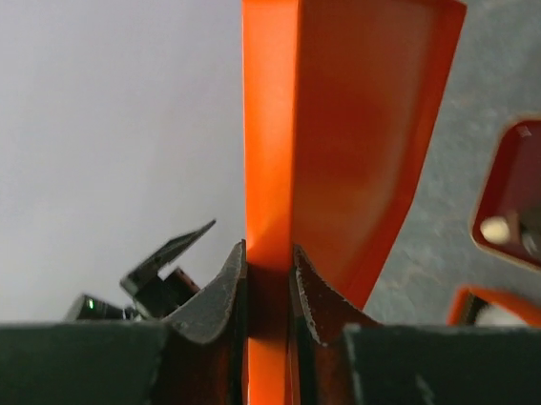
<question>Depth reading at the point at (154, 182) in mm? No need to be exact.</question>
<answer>769 millimetres.</answer>
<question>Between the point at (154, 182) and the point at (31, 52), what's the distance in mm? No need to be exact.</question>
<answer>308 millimetres.</answer>
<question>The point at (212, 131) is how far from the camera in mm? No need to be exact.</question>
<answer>779 millimetres.</answer>
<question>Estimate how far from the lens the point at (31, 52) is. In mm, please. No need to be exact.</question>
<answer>645 millimetres.</answer>
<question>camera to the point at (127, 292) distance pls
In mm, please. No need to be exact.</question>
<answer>408 millimetres.</answer>
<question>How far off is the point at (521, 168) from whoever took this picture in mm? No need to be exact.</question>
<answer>444 millimetres.</answer>
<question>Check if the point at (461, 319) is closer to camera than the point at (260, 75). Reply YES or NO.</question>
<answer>NO.</answer>
